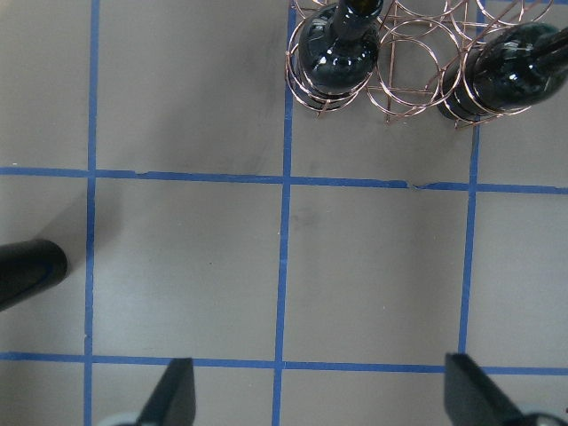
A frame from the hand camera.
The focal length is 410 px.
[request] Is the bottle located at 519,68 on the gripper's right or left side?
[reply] right
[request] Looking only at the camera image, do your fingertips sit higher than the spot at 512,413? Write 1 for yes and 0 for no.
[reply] 1
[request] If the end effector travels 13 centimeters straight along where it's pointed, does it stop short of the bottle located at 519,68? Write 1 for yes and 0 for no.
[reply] 1
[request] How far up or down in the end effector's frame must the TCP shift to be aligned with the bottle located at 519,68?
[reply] up 16.2 centimeters
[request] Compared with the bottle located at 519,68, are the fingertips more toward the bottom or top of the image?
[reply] bottom
